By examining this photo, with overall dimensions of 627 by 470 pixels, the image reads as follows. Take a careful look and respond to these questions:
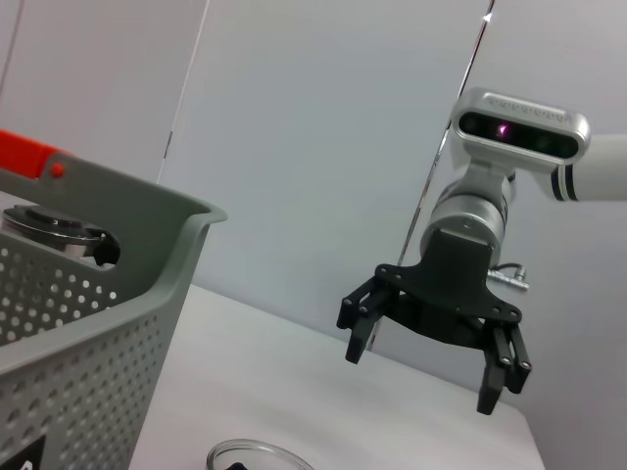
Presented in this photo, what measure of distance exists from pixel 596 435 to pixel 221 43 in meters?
0.744

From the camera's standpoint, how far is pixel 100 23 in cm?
87.9

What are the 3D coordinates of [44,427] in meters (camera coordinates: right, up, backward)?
(-0.093, -0.067, -0.214)

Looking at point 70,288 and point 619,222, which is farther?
point 619,222

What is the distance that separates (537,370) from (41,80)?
82.6 cm

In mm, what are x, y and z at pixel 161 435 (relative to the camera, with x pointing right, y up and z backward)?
(-110, -149, -454)

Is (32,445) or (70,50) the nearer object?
(32,445)

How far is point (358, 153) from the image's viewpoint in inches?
32.98

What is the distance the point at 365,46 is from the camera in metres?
0.826

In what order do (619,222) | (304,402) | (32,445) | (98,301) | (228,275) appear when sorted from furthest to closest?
(228,275) → (619,222) → (304,402) → (98,301) → (32,445)

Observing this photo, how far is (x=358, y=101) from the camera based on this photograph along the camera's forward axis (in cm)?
83.3

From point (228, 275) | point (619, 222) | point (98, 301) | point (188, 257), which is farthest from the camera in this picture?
point (228, 275)

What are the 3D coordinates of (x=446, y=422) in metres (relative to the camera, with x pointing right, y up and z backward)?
(0.155, -0.205, -0.669)

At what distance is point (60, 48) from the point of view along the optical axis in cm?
89.7

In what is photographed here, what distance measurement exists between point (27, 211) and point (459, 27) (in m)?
0.582

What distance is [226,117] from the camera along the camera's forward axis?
0.878 metres

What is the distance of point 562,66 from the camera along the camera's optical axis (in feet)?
2.534

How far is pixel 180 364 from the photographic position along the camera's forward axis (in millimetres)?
593

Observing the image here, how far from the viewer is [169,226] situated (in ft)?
1.181

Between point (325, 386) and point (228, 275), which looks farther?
point (228, 275)

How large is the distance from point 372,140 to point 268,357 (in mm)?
338

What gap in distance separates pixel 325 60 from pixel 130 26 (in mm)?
288

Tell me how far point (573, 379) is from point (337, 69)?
1.723 feet
